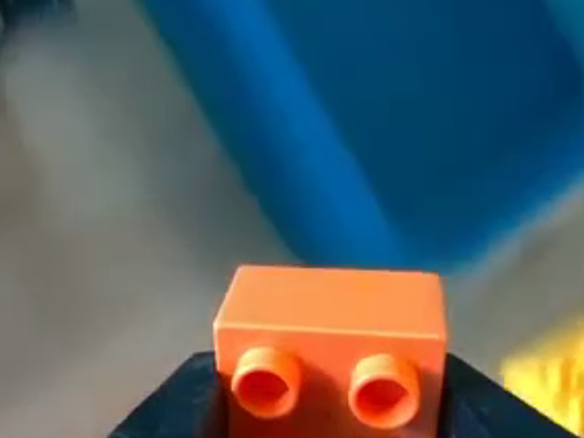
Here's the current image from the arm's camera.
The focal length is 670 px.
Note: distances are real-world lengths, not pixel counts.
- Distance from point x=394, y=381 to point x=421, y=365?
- around 0.005 m
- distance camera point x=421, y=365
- around 0.088 m
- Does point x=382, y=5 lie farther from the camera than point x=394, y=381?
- yes
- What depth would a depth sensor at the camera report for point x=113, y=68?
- around 0.217 m
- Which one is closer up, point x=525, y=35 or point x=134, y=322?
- point x=134, y=322
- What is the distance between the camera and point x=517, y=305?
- around 0.260 m
